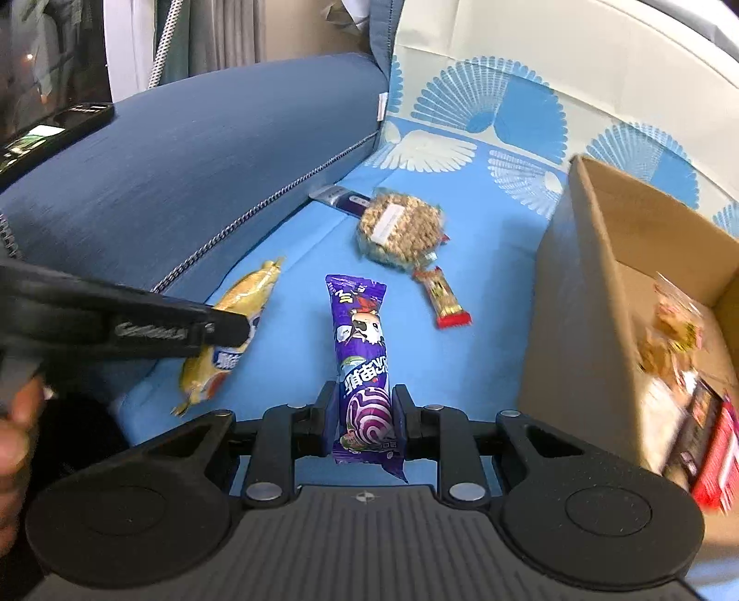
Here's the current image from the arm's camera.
ok so the spot at <580, 97> and the spot at <360, 324>, which one is further away from the camera in this shot
(1) the spot at <580, 97>
(2) the spot at <360, 324>
1

ok so the spot at <456, 342> and the spot at <387, 14>, which one is further away from the camera in this shot
(1) the spot at <387, 14>
(2) the spot at <456, 342>
1

ok so the spot at <359, 349> and the spot at <142, 426>, which one is further away from the camera in this shot
(1) the spot at <142, 426>
(2) the spot at <359, 349>
1

Tell me the distance from the viewpoint to the spot at <539, 107>.
(1) 0.456 metres
(2) 2.436 metres
(3) 1.394 metres
(4) 0.798 metres
1

Give me the direct distance from the spot at <456, 342> to the spot at <142, 426>.
(1) 0.119 metres
(2) 0.057 metres
(3) 0.250 metres
3

